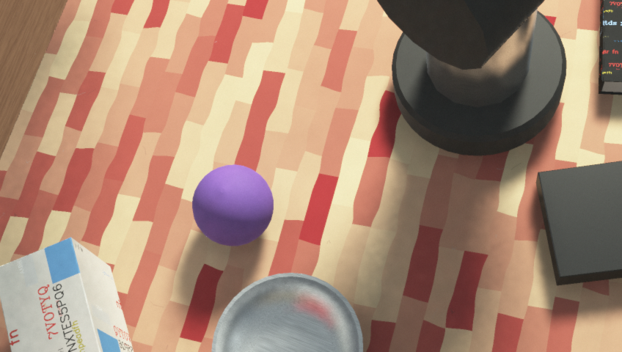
Question: If you measured straight from the ball located at (232, 205) to the surface at (571, 213) with a ruler, what would you get?
Answer: Around 26.3 cm.

Question: Tell me how far into the scene the ball located at (232, 205) sits, measured from the camera.
Answer: Around 66.3 cm.

Question: What depth does the camera see the surface at (353, 107) at?
Answer: Around 75.1 cm.

Question: Please determine how far apart the surface at (353, 107) and the surface at (57, 281) are.
Answer: Around 29.0 cm.

Question: Depth of the surface at (571, 213) from the viewer?
Answer: Around 65.7 cm.

Question: Kindly provide the distance between the surface at (249, 185) and the surface at (535, 251).
Answer: Around 23.3 cm.

Question: Checking: how far is the surface at (422, 64) from my camera right now?
Answer: Around 71.6 cm.

